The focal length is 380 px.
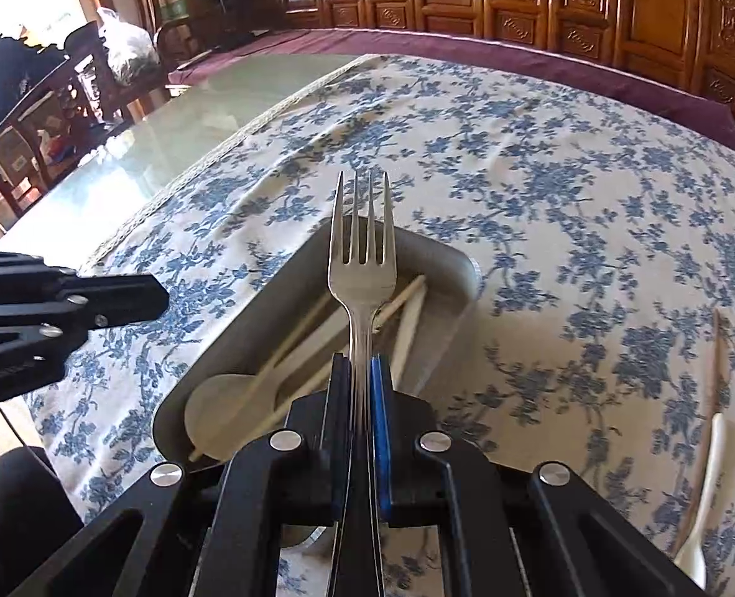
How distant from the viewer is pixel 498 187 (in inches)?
13.85

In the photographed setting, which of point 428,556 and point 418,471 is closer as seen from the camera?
point 418,471

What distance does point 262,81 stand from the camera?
0.649 metres

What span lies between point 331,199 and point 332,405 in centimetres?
30.9

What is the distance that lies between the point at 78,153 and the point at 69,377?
3.360 ft

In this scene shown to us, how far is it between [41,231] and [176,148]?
0.281 metres

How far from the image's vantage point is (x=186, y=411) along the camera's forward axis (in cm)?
20.9

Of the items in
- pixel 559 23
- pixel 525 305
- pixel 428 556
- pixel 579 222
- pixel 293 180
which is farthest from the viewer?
pixel 559 23

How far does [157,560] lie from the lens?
4.6 cm

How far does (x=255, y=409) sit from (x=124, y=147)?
2.091 feet

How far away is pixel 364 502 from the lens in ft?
0.245

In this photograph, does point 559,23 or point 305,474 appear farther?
point 559,23

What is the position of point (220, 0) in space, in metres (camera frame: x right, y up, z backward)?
(-0.656, 1.317, -1.232)

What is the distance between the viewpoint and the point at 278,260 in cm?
33.3

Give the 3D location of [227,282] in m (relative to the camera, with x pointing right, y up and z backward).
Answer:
(-0.124, 0.013, -0.325)

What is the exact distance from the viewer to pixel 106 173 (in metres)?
0.532

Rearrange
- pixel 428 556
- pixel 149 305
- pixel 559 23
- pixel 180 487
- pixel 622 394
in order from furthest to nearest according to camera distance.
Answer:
1. pixel 559 23
2. pixel 622 394
3. pixel 428 556
4. pixel 149 305
5. pixel 180 487

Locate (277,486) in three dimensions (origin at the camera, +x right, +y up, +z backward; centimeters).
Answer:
(-1.8, -3.8, -6.9)

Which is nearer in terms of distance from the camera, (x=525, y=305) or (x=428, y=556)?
(x=428, y=556)

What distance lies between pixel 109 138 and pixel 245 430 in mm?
1240

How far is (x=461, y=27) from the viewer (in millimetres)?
1032

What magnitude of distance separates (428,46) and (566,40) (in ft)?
1.472

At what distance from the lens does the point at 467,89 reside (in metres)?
0.502
